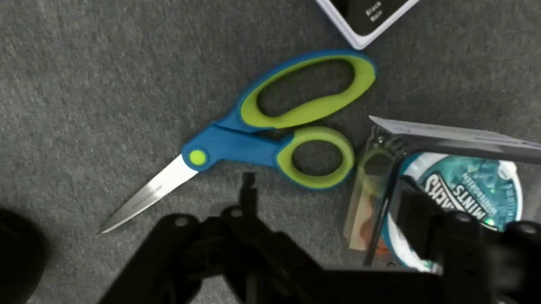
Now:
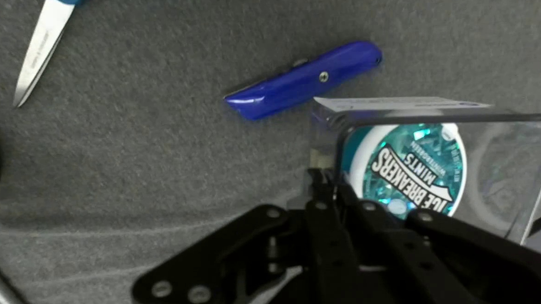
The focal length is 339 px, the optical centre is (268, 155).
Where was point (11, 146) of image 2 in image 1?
[79, 259]
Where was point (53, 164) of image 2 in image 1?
[107, 287]
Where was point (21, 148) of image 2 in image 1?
[86, 264]
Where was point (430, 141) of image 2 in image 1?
moved
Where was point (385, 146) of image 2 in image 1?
moved
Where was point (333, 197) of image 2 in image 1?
on the gripper
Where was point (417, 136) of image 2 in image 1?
moved
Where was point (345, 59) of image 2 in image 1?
out of view
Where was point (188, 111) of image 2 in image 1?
hidden
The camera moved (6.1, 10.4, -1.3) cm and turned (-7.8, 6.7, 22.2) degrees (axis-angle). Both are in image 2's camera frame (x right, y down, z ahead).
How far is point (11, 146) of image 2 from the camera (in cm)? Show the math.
In image 1: (79, 259)
Lens distortion: small
With the camera's turn undone = (79, 259) rotated by (7.8, -6.7, -22.2) degrees = (82, 288)
Disparity in y = 288 − 146 = 142 px
Pixels from centre = 288 − 155 = 133 px
Depth = (focal length × move down − pixels from centre × move ahead) / disparity = (339 × 10.4 − 133 × (-1.3)) / 142 = (3525.6 − (-172.9)) / 142 = 3698.5 / 142 = 26.0 cm
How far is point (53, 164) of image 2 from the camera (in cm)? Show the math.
In image 1: (107, 287)
Lens distortion: small
With the camera's turn undone = (107, 287) rotated by (7.8, -6.7, -22.2) degrees = (122, 300)
Disparity in y = 300 − 164 = 136 px
Pixels from centre = 300 − 155 = 145 px
Depth = (focal length × move down − pixels from centre × move ahead) / disparity = (339 × 10.4 − 145 × (-1.3)) / 136 = (3525.6 − (-188.5)) / 136 = 3714.1 / 136 = 27.3 cm
